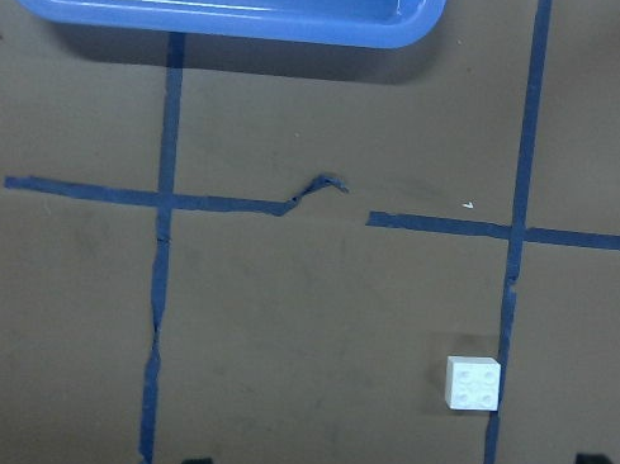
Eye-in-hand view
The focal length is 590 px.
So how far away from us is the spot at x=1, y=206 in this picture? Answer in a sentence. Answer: Seen from the camera, the spot at x=1, y=206 lies at a depth of 394 millimeters.
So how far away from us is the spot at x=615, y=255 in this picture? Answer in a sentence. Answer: Seen from the camera, the spot at x=615, y=255 lies at a depth of 395 millimeters.
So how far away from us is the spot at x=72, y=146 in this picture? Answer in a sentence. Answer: Seen from the camera, the spot at x=72, y=146 lies at a depth of 392 millimeters.
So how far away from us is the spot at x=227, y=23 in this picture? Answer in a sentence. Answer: Seen from the camera, the spot at x=227, y=23 lies at a depth of 362 millimeters.
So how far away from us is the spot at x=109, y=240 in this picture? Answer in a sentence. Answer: Seen from the camera, the spot at x=109, y=240 lies at a depth of 395 millimeters.
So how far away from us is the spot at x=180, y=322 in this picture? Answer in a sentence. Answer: Seen from the camera, the spot at x=180, y=322 lies at a depth of 397 millimeters.
